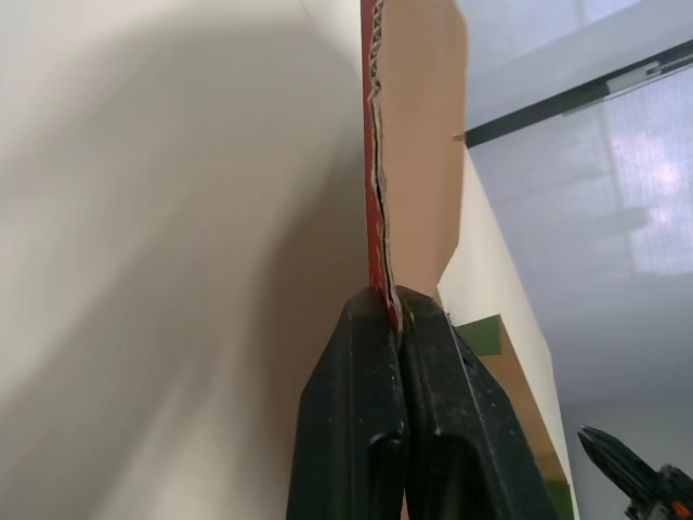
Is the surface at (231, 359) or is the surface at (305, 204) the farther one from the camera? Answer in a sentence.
The more distant is the surface at (305, 204).
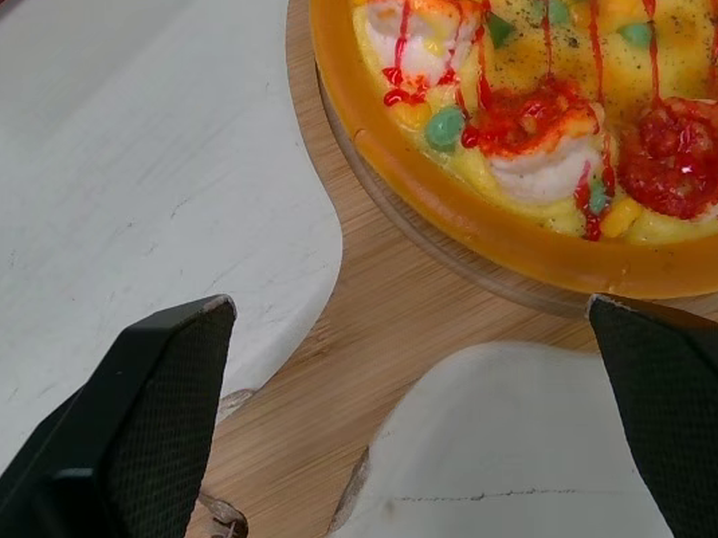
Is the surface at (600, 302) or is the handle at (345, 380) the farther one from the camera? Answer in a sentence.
The more distant is the handle at (345, 380).
